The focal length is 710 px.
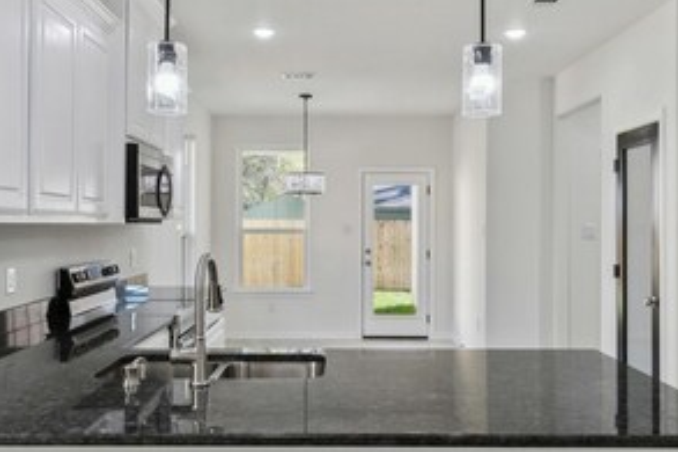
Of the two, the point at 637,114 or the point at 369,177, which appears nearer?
the point at 637,114

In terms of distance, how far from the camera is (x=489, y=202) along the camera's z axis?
630 cm

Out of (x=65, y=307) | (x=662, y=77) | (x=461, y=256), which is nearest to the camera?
(x=65, y=307)

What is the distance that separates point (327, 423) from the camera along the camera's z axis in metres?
1.63

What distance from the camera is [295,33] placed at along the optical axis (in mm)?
4541

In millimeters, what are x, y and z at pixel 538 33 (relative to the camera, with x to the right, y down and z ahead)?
(1302, -1262, 4666)

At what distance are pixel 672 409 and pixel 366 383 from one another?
30.4 inches

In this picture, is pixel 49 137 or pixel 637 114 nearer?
pixel 49 137

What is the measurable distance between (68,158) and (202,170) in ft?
15.2

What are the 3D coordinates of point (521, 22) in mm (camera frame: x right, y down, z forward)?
(1124, -1258, 4384)

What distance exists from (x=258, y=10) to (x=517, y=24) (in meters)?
1.63

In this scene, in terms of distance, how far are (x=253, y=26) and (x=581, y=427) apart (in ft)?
11.2

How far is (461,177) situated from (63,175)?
5466 millimetres

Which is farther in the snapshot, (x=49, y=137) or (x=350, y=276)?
(x=350, y=276)

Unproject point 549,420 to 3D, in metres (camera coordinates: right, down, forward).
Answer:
(0.49, 0.45, 1.66)

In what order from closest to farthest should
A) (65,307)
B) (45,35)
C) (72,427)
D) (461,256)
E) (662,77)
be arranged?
(72,427) → (45,35) → (65,307) → (662,77) → (461,256)

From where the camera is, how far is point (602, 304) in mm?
5039

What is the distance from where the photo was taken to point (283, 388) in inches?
76.6

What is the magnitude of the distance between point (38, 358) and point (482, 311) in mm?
4750

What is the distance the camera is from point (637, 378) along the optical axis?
2.08 meters

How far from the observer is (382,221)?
8.25 meters

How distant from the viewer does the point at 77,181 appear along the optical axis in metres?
2.88

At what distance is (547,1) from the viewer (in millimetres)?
3977
